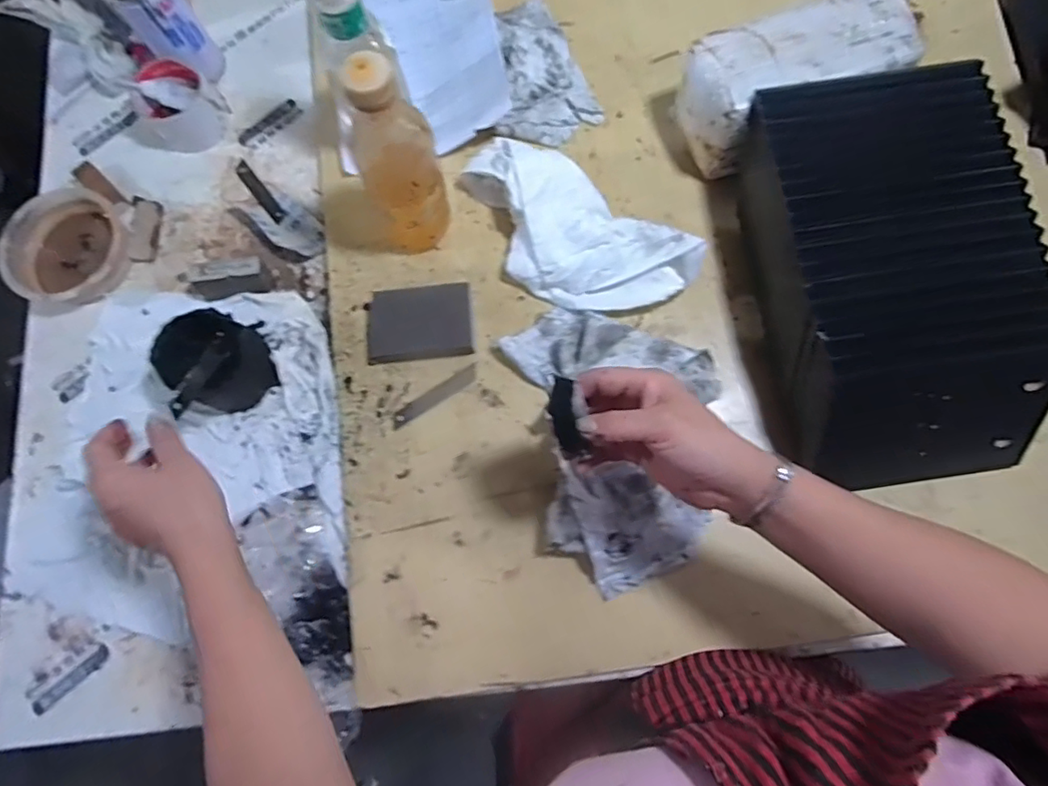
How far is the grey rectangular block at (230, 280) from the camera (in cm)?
60.3
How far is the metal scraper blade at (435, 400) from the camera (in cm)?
57.5
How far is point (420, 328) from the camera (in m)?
0.572
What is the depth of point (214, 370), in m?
0.518
